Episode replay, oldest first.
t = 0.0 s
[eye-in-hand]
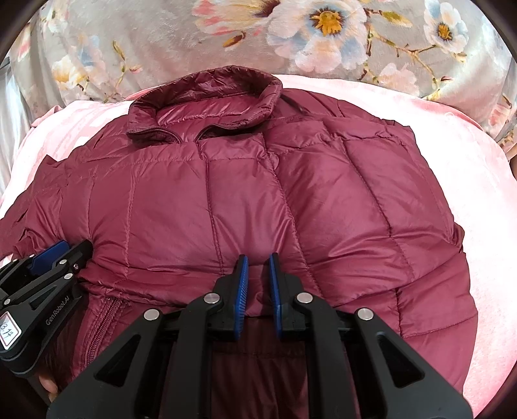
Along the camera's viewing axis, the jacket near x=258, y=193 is 5.8 inches out.
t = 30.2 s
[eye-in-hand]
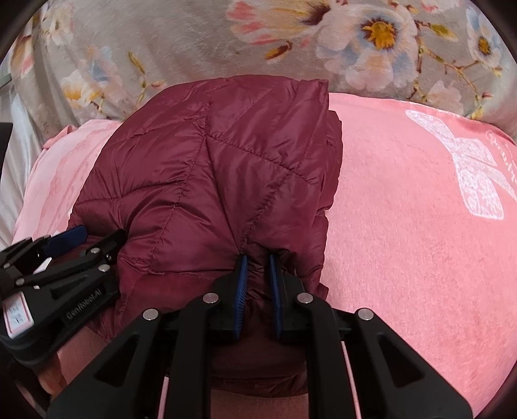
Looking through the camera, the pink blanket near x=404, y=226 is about 5.4 inches away.
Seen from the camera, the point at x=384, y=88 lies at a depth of 11.4 inches.
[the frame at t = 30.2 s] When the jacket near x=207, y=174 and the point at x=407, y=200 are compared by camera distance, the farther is the point at x=407, y=200.
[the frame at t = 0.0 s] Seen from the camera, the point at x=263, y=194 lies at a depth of 5.8 inches.
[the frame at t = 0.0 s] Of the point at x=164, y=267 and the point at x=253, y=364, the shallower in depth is the point at x=253, y=364.
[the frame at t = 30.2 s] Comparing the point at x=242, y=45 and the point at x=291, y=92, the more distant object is the point at x=242, y=45.
